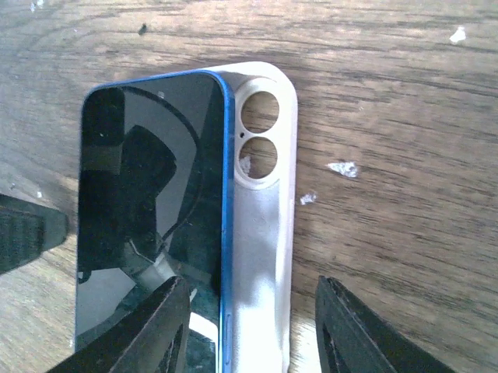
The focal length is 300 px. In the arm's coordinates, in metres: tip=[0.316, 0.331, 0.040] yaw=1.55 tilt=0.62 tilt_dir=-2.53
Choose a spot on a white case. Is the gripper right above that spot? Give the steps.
White case: pixel (263, 201)
Where the gripper would land: (274, 280)
Gap right in the image ~ -0.005 m
Gap up in the image ~ 0.029 m
Image right, in the arm's axes = (cos(yaw), sin(yaw)) = (cos(1.55), sin(1.55)) = (0.021, 1.000)
Image up, in the arm's axes = (-sin(yaw), cos(yaw)) = (-1.000, 0.021)
Move = gap right * image right + gap up * image up = -0.005 * (0.021, 1.000) + 0.029 * (-1.000, 0.021) = (-0.029, -0.004) m
Target = tip + move = (0.316, 0.331) + (-0.029, -0.004) = (0.287, 0.327) m
Distance to move = sqrt((-0.029)**2 + (-0.004)**2) = 0.029 m
Lined up (within 0.02 m)? 0.029 >= 0.02, so no
